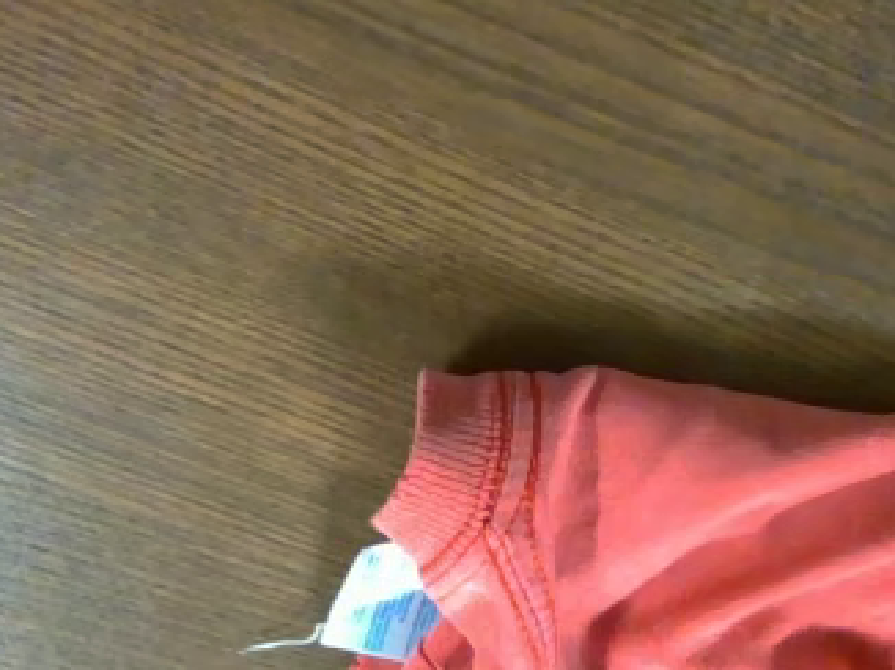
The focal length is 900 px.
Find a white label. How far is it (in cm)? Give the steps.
Pixel: (380, 624)
Edge pixels: (341, 586), (430, 630)
Span in the image = sqrt((430 - 341)^2 + (630 - 586)^2) = 99 px
Real span ≈ 2.2 cm
Depth = focal length * real span / span in the image = 900 * 2.2 / 99 = 20.0 cm
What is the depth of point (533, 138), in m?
0.179
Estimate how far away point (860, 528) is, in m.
0.181
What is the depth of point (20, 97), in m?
0.168
